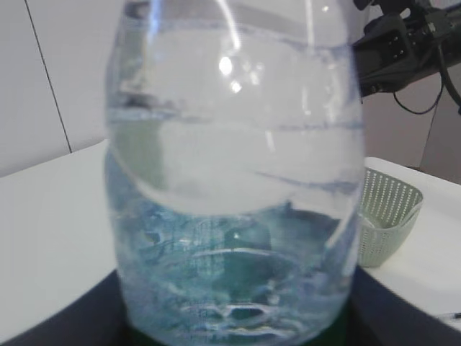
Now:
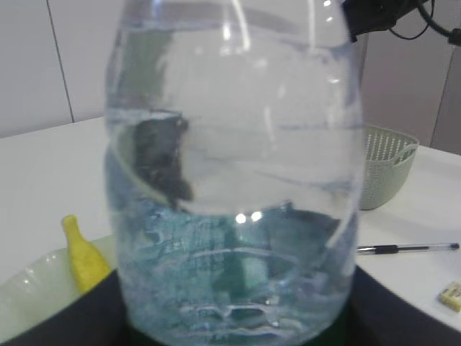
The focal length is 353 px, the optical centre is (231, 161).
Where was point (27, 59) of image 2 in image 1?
[19, 97]
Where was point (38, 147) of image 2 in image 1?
[38, 189]
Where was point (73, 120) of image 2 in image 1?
[71, 150]
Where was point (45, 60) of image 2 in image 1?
[37, 95]
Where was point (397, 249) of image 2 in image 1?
hidden
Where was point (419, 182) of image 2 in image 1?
[421, 226]
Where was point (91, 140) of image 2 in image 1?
[90, 178]
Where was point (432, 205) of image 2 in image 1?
[435, 258]
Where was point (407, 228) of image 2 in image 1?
[411, 290]
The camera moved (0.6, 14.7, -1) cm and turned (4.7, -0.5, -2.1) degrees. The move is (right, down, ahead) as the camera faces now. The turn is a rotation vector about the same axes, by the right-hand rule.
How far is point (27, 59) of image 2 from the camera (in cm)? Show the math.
Same point in image 1: (19, 97)
Lens distortion: small
With the camera's turn undone = (19, 97) rotated by (-4.7, 0.5, 2.1) degrees = (28, 119)
Disparity in y = 119 - 59 = 60 px
Pixels from centre = 119 - 161 = -42 px
Depth = (focal length * move down - pixels from centre * move ahead) / disparity = (353 * 14.7 - (-42) * (-1)) / 60 = (5189.1 - 42) / 60 = 5147.1 / 60 = 85.8 cm
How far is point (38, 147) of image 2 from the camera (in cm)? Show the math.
Same point in image 1: (38, 189)
Lens distortion: small
With the camera's turn undone = (38, 189) rotated by (-4.7, 0.5, 2.1) degrees = (39, 211)
Disparity in y = 211 - 147 = 64 px
Pixels from centre = 211 - 161 = 50 px
Depth = (focal length * move down - pixels from centre * move ahead) / disparity = (353 * 14.7 - 50 * (-1)) / 64 = (5189.1 - (-50)) / 64 = 5239.1 / 64 = 81.9 cm
